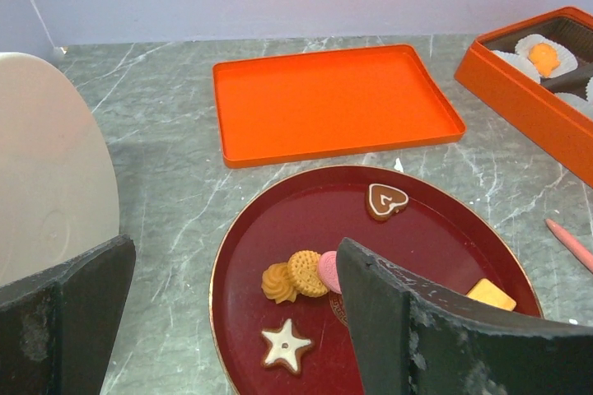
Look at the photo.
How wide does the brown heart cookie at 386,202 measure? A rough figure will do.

4 cm

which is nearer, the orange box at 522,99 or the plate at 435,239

The plate

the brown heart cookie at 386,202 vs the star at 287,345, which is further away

The brown heart cookie

